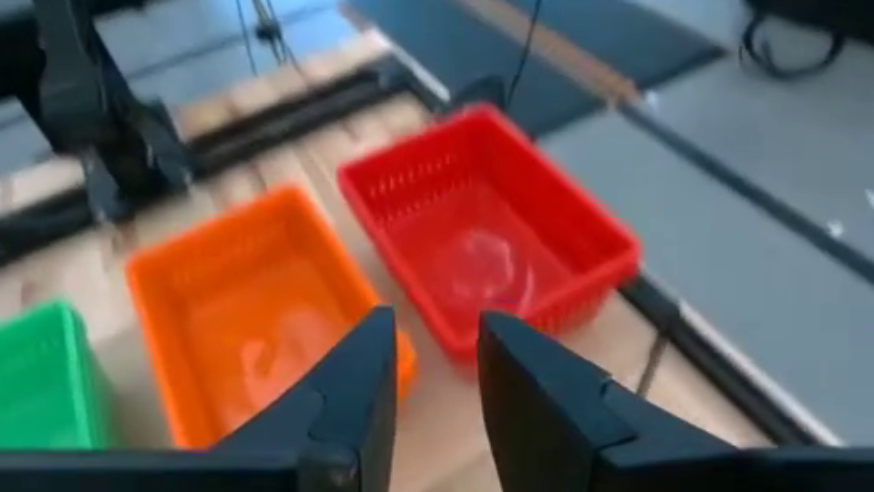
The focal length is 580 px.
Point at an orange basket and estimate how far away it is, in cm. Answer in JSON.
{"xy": [252, 289], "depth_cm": 38.5}
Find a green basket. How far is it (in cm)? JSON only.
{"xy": [9, 391], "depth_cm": 33.7}
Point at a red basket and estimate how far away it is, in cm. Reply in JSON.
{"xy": [489, 230], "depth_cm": 40.0}
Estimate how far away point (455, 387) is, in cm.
33.5
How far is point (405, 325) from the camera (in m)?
0.366
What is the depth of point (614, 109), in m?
2.043
